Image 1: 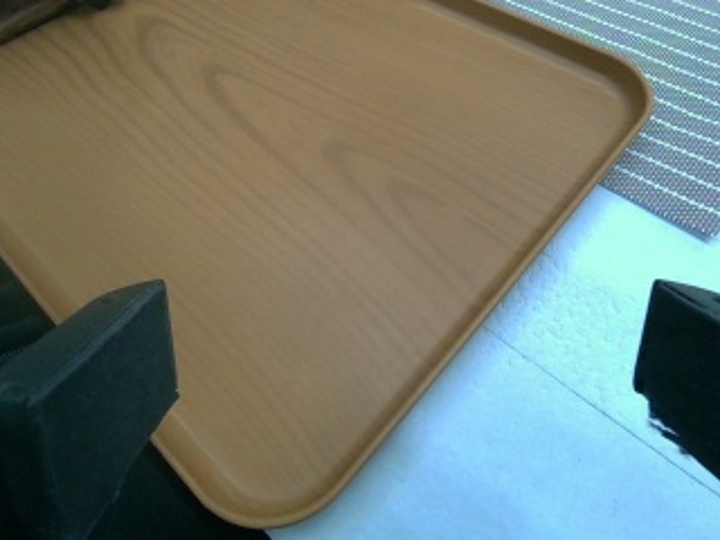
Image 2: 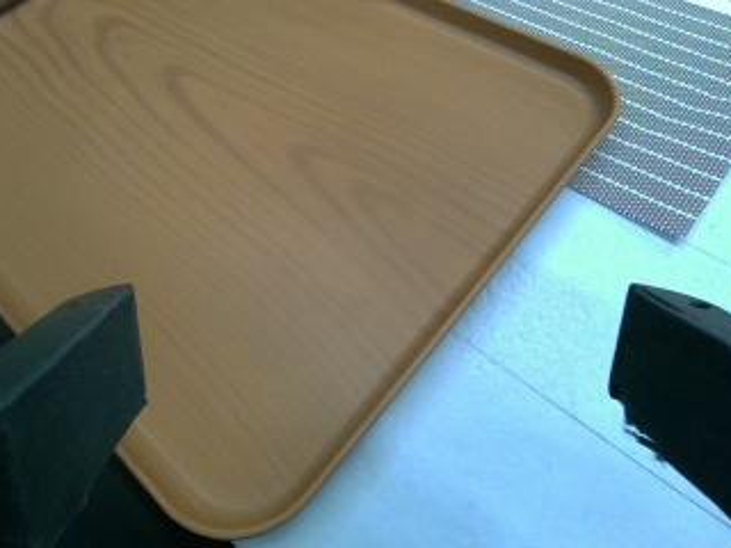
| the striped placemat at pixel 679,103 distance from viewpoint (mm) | 248 |
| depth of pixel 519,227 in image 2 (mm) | 214 |
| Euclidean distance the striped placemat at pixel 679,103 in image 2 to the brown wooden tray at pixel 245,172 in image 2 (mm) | 211 |
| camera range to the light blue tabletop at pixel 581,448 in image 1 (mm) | 169 |
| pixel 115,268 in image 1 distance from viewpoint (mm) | 221 |
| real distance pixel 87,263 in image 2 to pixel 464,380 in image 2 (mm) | 169 |
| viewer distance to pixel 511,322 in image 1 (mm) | 193 |
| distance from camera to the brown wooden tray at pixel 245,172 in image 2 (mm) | 234 |
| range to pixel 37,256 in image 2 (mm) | 216 |
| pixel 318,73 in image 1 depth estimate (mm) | 268 |
